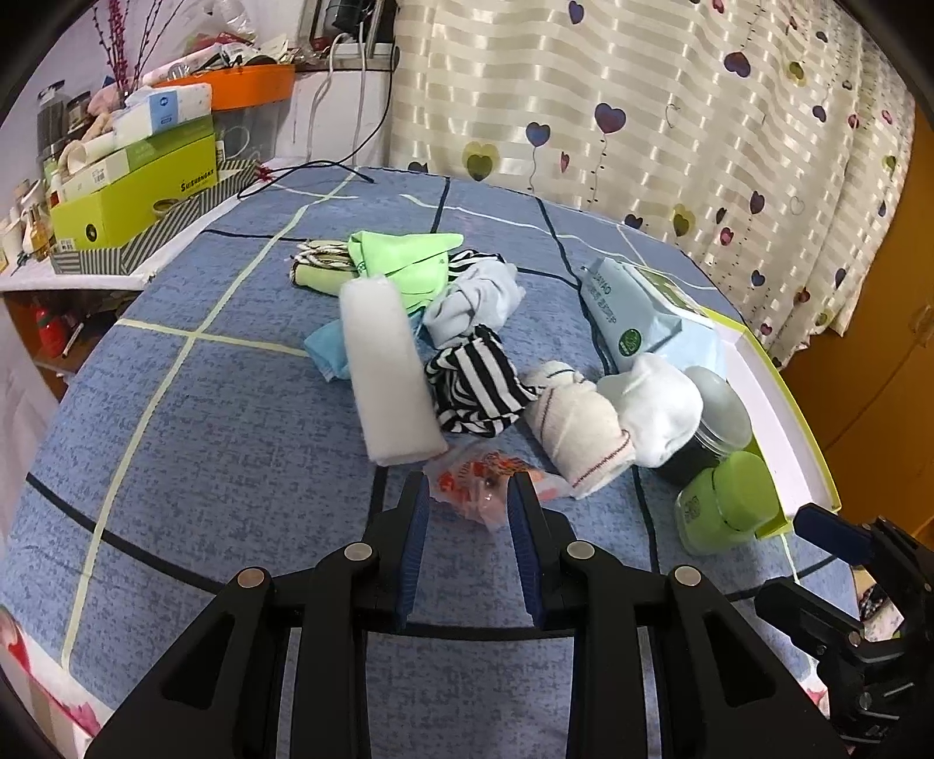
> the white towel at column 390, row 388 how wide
3.7 cm or so.
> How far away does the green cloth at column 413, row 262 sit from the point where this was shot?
I'd estimate 25.0 cm.
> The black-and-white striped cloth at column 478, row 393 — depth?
The black-and-white striped cloth at column 478, row 393 sits about 16.7 cm away.
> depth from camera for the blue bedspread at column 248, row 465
Approximately 16.8 cm.
